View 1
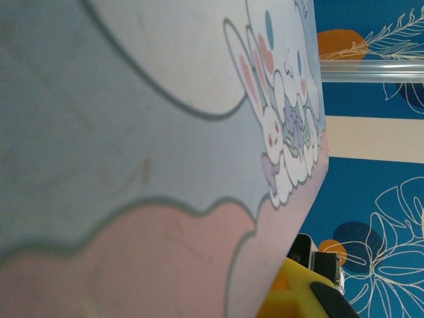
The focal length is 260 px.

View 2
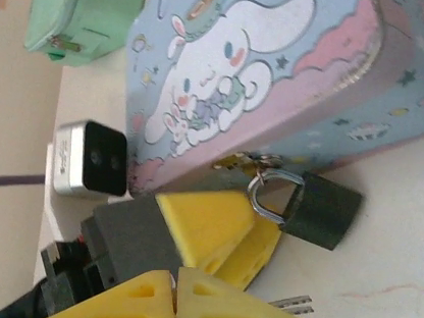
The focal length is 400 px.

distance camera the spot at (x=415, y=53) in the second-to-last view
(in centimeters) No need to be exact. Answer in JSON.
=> {"result_cm": 61}
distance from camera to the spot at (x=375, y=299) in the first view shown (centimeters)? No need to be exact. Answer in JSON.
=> {"result_cm": 54}
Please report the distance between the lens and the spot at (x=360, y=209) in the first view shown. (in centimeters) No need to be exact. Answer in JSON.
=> {"result_cm": 60}
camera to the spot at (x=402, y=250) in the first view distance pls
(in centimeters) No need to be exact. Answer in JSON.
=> {"result_cm": 56}
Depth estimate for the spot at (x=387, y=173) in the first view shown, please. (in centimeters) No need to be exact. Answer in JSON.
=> {"result_cm": 61}
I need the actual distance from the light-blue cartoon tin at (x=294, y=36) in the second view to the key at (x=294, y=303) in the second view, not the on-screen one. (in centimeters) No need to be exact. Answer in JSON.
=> {"result_cm": 14}
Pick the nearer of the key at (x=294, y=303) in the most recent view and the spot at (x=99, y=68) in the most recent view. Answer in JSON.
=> {"result": "key at (x=294, y=303) in the most recent view"}
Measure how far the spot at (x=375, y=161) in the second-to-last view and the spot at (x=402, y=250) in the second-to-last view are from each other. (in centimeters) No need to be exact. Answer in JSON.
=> {"result_cm": 20}
